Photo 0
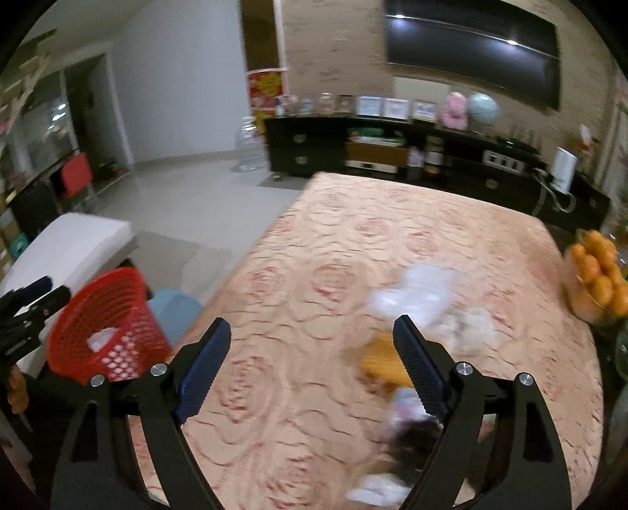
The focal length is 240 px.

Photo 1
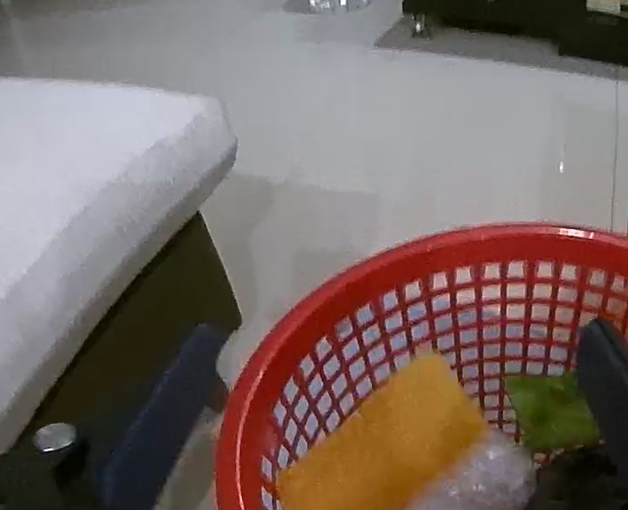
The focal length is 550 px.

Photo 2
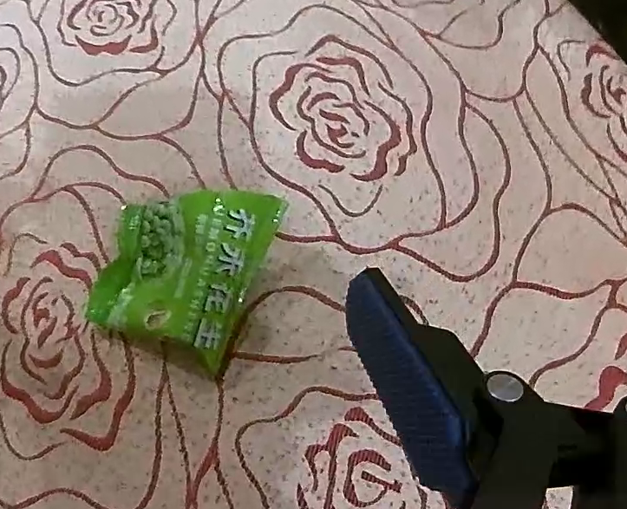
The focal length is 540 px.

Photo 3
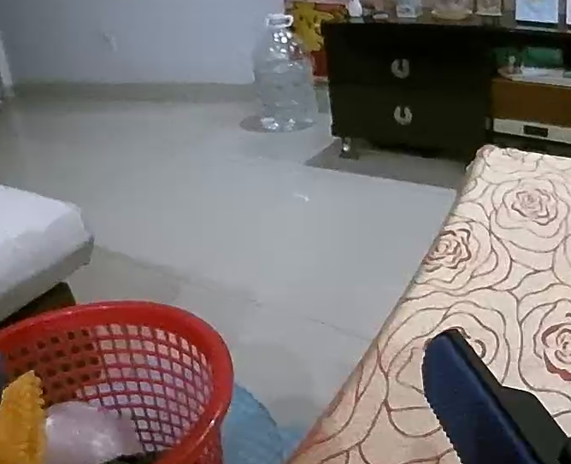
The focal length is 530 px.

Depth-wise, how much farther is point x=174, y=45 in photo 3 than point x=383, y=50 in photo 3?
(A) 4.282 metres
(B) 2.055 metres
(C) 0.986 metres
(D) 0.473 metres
C
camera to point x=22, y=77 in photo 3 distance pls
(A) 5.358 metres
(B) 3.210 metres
B
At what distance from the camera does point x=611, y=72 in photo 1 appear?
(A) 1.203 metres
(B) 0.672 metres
A
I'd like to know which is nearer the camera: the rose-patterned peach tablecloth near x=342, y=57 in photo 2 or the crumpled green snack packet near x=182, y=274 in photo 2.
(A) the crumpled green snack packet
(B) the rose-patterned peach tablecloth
A
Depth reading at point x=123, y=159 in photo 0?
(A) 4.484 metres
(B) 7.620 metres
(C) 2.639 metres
C
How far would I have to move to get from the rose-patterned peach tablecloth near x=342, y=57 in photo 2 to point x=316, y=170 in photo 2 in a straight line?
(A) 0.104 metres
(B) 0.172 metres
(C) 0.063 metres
C
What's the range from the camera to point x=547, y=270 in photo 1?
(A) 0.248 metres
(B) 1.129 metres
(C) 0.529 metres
A
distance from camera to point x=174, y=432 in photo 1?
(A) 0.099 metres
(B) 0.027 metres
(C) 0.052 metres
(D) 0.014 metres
A
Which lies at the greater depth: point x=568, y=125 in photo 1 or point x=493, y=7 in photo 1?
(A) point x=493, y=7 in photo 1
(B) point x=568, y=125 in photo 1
A
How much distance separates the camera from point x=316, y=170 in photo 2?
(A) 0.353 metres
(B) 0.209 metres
B
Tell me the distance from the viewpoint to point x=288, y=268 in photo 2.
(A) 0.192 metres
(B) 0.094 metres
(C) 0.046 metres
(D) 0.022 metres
A
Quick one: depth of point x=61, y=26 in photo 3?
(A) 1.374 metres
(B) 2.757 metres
B
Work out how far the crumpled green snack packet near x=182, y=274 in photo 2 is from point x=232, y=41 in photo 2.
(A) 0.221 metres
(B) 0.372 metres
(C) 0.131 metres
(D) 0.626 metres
C
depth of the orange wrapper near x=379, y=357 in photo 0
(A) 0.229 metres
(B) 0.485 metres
A
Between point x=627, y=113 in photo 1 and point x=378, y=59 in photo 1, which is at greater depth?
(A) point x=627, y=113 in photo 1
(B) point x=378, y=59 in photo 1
B
